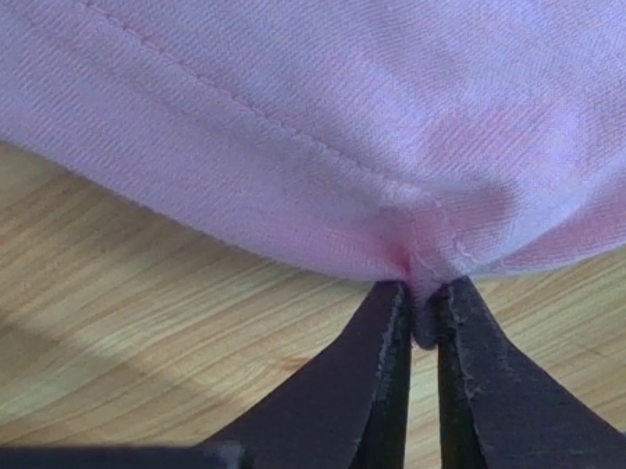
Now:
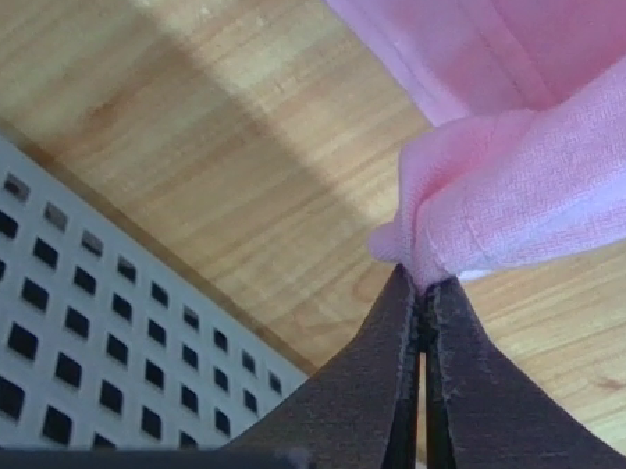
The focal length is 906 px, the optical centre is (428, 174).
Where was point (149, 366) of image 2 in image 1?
out of view
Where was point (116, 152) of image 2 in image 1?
out of view
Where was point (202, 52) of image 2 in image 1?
out of view
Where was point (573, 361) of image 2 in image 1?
[231, 348]
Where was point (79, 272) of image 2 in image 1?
out of view
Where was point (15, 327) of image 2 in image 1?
out of view
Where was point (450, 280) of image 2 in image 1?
on the gripper
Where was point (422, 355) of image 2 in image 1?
on the gripper
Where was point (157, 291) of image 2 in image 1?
out of view
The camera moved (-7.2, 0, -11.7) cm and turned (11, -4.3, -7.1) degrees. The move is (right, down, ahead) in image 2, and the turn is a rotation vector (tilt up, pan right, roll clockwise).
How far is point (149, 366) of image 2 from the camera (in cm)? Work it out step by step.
In image 1: out of view, so can't triangulate
Depth by eye ≈ 19.3 cm
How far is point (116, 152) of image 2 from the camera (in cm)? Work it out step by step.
In image 1: out of view, so can't triangulate
Depth by eye ≈ 21.7 cm
